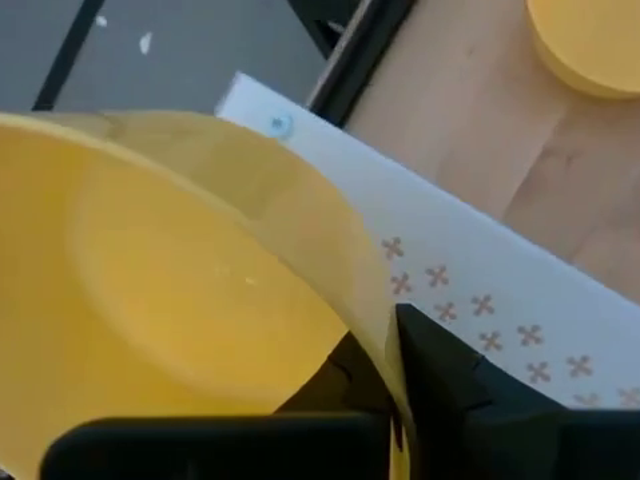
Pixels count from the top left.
Query: How far is the point at (385,195) from me, looking through this camera? No need to be exact.
Result: 14 cm.
Query: what is distance of the yellow mini bowl located at (143,278) to the camera
No need to be exact.
Result: 13 cm.
Query: Judging from the image, how far is the point at (625,161) from the yellow mini bowl located at (143,278)? No need to be exact.
Result: 25 cm.
Query: The point at (273,115) and the point at (15,258): which one is nearer to the camera?
Result: The point at (15,258).
Query: Please give distance of the point at (273,115) from the point at (349,358). No need to be exact.
Result: 10 cm.
Query: distance from the point at (536,352) to the point at (15,258)? No need to be exact.
Result: 15 cm.
Query: Find the distance between the point at (625,161) and the camera. No need to be exact.
Result: 23 cm.
